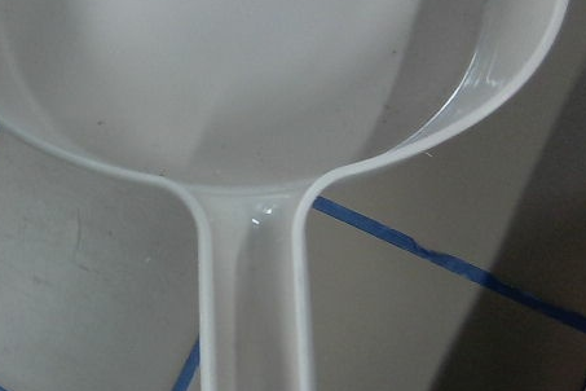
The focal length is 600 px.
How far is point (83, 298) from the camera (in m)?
0.463
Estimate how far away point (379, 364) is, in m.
0.407
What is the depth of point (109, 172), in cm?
18.0
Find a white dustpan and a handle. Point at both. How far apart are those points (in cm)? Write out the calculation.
White dustpan: pixel (241, 64), depth ≈ 24.7 cm
Handle: pixel (255, 339), depth ≈ 15.9 cm
Offset across the image ≈ 9.7 cm
Depth offset = 24.7 - 15.9 = 8.8 cm
Distance = √(offset across the image² + depth offset²) = √(9.7² + 8.8²) = 13.1 cm
